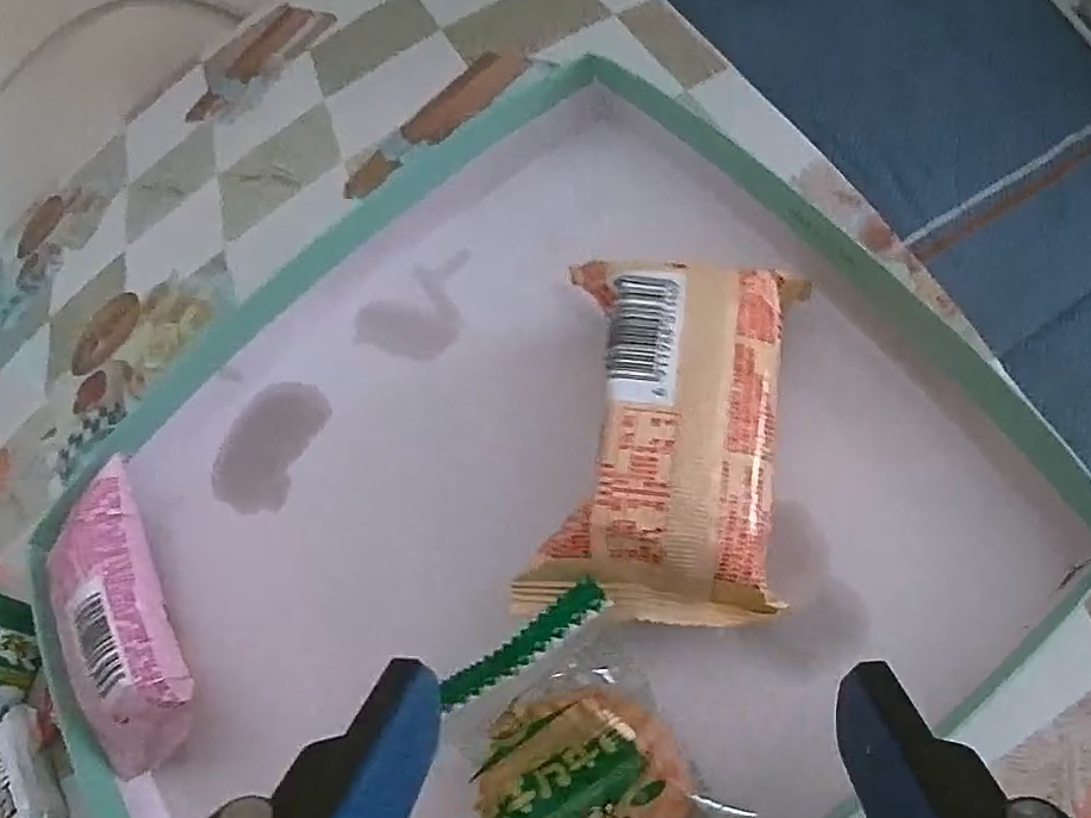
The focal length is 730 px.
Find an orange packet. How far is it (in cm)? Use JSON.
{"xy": [690, 447], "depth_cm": 16.5}
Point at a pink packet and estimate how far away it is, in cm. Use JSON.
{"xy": [124, 613], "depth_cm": 18.8}
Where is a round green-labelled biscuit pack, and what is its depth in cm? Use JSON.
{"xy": [583, 786], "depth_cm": 15.9}
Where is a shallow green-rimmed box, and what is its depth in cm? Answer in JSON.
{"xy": [809, 208], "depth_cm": 19.2}
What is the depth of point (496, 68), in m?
0.279
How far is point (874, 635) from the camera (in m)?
0.178
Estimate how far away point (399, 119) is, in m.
0.281
